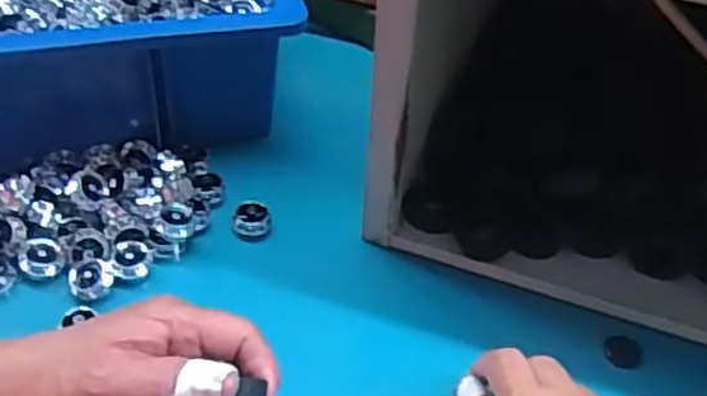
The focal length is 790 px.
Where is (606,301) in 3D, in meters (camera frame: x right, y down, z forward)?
(0.158, 0.065, 0.493)

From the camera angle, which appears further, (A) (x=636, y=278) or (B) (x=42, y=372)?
(A) (x=636, y=278)

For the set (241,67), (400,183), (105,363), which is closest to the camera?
(105,363)

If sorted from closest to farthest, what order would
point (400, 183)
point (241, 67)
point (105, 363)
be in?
point (105, 363) < point (400, 183) < point (241, 67)

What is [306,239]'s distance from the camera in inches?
20.81

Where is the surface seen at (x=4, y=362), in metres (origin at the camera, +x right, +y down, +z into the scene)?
(-0.167, 0.078, 0.377)

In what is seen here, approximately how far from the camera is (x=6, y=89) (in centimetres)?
56.9

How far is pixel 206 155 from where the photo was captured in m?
0.57

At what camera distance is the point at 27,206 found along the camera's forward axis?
0.51 metres

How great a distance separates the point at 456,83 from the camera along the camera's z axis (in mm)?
464

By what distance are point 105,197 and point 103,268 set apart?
0.193 ft

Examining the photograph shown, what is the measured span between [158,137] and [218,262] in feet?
0.41

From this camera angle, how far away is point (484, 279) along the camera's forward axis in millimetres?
502

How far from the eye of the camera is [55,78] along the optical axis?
1.855ft

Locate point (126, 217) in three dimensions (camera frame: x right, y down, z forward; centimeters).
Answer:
(-14.7, 1.3, 51.2)

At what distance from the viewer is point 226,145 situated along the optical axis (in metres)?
0.59

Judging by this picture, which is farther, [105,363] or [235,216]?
[235,216]

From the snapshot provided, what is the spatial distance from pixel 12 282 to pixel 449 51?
0.981ft

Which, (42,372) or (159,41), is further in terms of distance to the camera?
(159,41)

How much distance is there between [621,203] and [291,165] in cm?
23.0

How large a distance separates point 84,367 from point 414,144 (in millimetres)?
228

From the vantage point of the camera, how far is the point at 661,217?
0.49 meters

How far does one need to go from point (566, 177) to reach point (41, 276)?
334 millimetres
